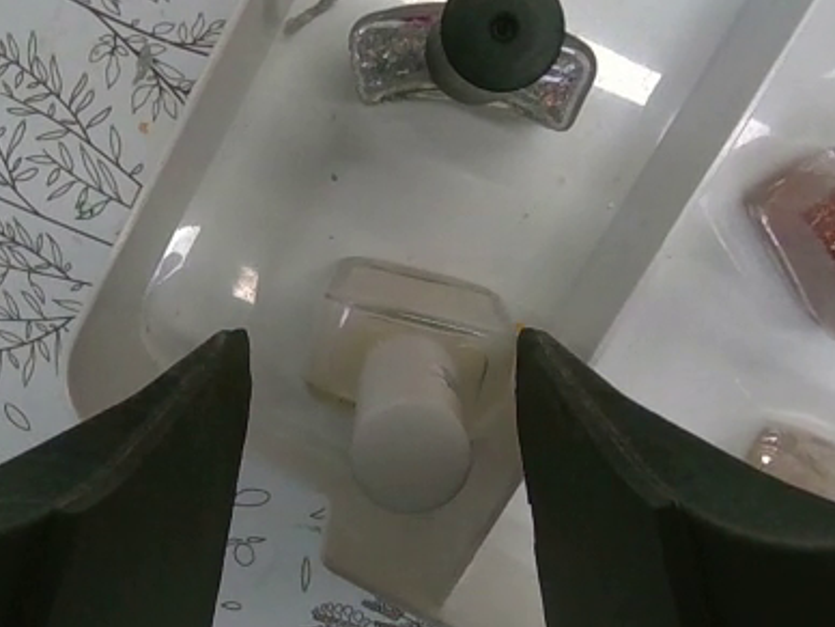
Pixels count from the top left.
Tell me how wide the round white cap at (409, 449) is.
1.4 cm

